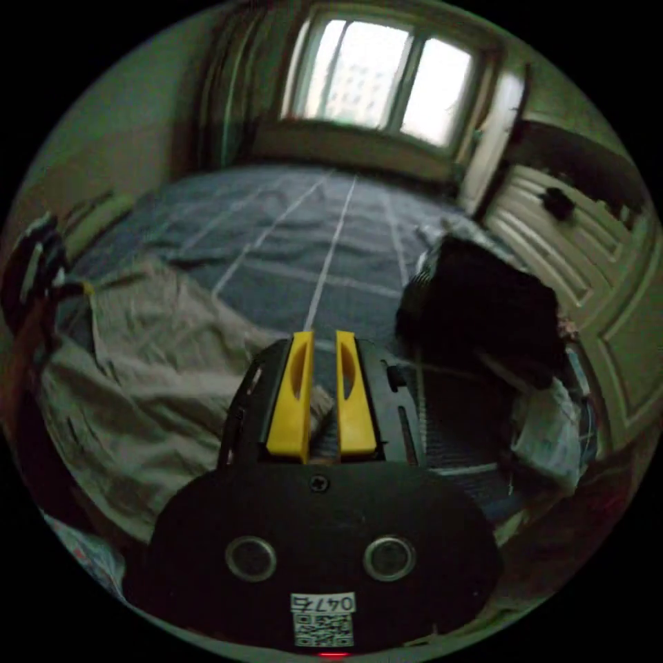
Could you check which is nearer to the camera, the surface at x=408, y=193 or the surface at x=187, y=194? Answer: surface at x=187, y=194
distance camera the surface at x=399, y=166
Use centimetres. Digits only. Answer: 122.4
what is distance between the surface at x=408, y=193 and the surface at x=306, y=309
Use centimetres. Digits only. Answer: 133.2
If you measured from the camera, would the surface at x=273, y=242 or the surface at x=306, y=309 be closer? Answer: surface at x=306, y=309
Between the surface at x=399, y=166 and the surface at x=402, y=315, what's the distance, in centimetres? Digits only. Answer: 171.2
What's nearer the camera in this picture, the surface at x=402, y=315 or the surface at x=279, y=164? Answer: surface at x=402, y=315
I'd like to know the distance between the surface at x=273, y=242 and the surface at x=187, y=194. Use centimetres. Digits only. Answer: 75.3
